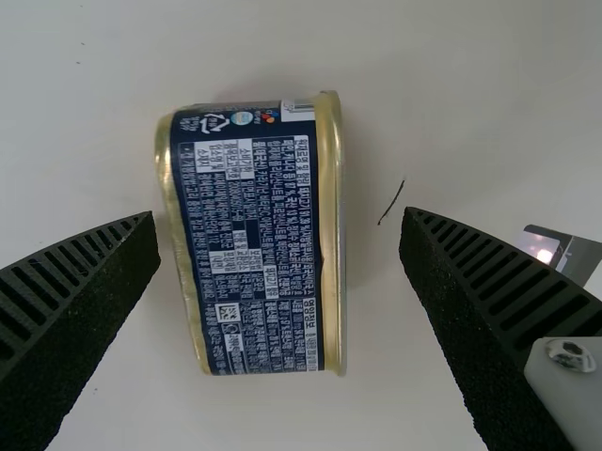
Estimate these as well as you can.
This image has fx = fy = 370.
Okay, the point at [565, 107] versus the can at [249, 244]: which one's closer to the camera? The can at [249, 244], by the look of it.
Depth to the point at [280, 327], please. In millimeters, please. Looks like 118 mm.
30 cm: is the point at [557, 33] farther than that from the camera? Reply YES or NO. NO
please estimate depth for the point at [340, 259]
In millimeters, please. Somewhere near 111 mm.
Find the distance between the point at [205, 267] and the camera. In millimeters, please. Roughly 108 mm.
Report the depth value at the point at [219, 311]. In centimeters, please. It's about 11.4 cm away.
